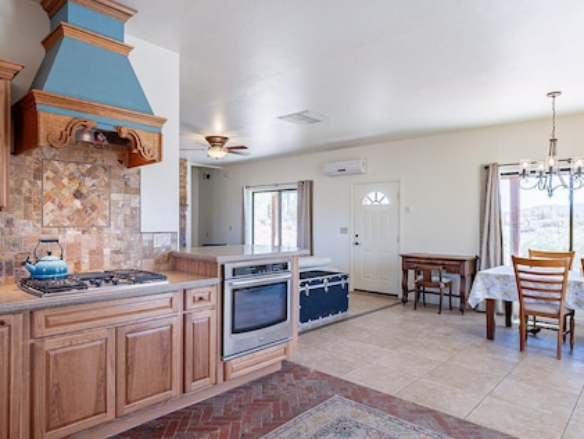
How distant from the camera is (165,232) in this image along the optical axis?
3253 mm

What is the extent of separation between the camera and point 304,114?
5.24 metres

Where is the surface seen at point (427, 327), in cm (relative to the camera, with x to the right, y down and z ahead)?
(172, 138, 512)

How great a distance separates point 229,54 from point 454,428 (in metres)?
3.31

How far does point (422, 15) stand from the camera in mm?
2802

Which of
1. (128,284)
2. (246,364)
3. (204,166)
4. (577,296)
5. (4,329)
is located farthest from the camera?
(204,166)

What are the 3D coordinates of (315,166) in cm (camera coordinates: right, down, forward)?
(47, -109, 818)

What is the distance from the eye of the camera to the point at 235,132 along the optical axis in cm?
624

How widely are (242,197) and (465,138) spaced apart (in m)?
5.10

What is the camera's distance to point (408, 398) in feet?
10.1

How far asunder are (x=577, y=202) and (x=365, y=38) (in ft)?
13.5

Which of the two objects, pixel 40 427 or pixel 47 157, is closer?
pixel 40 427

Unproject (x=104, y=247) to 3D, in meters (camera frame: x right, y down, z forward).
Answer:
(-1.40, 0.21, 2.87)

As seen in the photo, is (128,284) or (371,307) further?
(371,307)

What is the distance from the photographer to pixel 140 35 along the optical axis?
120 inches

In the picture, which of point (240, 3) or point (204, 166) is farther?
point (204, 166)

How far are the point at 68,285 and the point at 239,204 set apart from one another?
739cm

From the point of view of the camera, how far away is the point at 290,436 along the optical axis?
8.11ft

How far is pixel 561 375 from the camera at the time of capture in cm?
359

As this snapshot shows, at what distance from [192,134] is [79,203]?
379cm

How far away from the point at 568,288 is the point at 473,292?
88 centimetres

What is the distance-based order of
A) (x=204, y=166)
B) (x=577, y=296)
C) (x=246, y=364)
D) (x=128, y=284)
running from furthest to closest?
(x=204, y=166) → (x=577, y=296) → (x=246, y=364) → (x=128, y=284)

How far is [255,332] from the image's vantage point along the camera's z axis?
315cm
